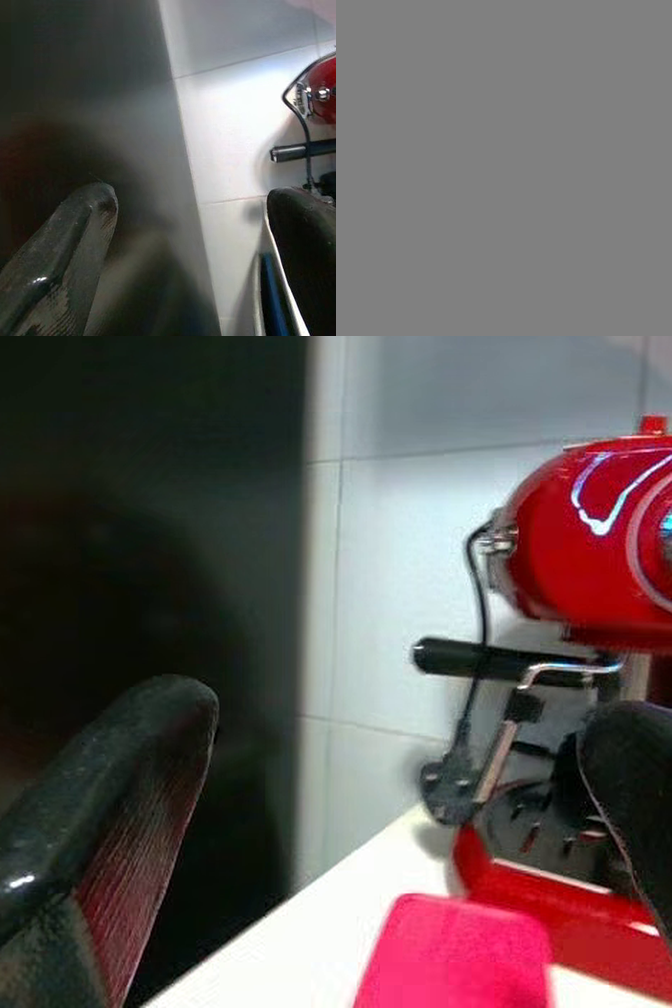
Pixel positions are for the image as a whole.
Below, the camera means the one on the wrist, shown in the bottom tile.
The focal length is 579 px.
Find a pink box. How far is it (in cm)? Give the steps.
Position in the image: (450, 951)
Edges: (373, 950), (550, 950)
Size in pixels = 550 − 373 = 177 px
Actual size ≈ 7.0 cm
Depth = focal length × actual size / size in pixels = 579 × 7.0 / 177 = 22.9 cm
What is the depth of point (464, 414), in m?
0.55
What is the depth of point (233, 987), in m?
0.28
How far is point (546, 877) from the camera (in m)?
0.33
